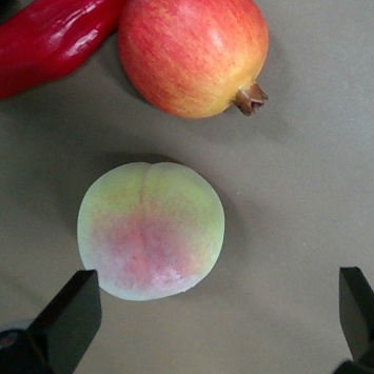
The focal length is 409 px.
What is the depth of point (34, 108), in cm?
26.1
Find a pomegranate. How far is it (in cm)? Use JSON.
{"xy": [193, 42], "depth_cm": 18.5}
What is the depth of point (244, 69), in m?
0.198
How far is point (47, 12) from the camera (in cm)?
22.3
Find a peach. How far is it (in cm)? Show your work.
Location: (151, 232)
Edge pixels: (77, 231), (223, 231)
Span in pixels = 223 − 77 = 146 px
Real span ≈ 7.5 cm
Depth = focal length × real span ÷ span in pixels = 409 × 7.5 ÷ 146 = 21.0 cm
